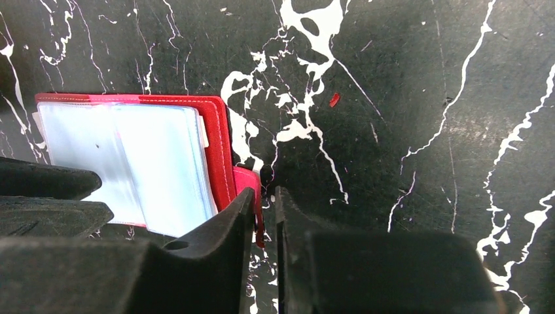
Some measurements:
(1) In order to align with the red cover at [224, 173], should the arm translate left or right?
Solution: left
